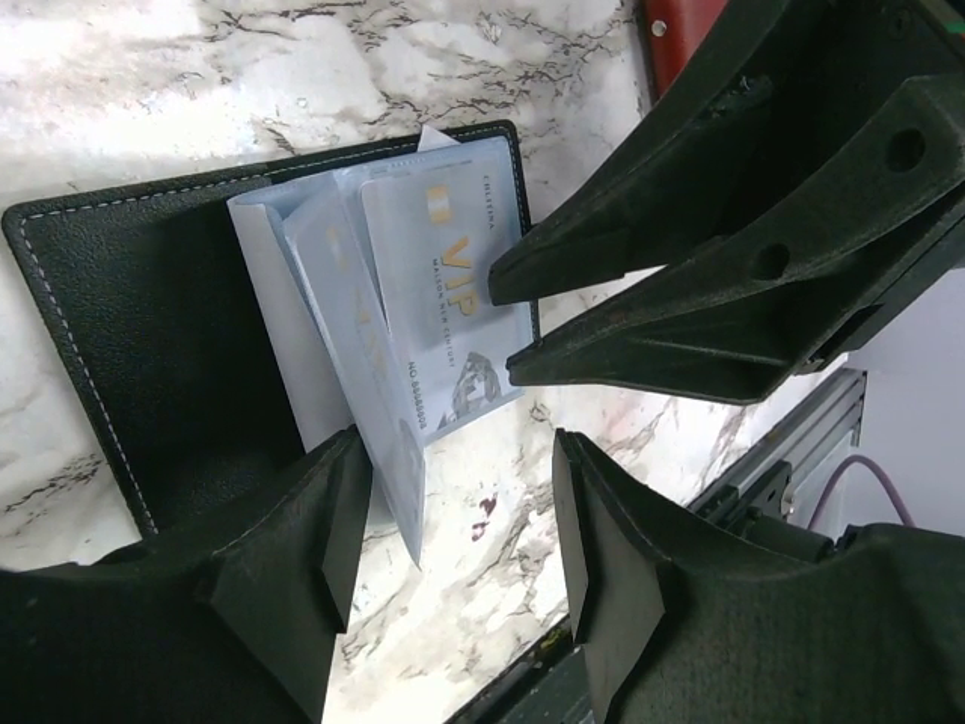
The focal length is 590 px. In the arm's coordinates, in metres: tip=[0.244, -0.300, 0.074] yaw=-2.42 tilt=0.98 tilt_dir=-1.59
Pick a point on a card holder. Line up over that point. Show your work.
Card holder: pixel (136, 272)
Going straight down, the gripper lands at: (400, 423)
Offset right in the picture ≈ -0.054 m
Offset up in the picture ≈ 0.043 m
Picture right, in the arm's axes = (cos(yaw), sin(yaw)) = (cos(-2.42), sin(-2.42)) = (-0.751, -0.661)
Picture up, in the arm's axes = (-sin(yaw), cos(yaw)) = (0.661, -0.751)
Move = offset right × picture right + offset up × picture up = -0.054 × (-0.751, -0.661) + 0.043 × (0.661, -0.751) = (0.069, 0.003) m
Target = tip + move = (0.244, -0.300) + (0.069, 0.003) = (0.313, -0.297) m
Distance to move = √(0.069² + 0.003²) = 0.069 m
Lined up before the move (within 0.02 m)? 0.069 ≥ 0.02, so no
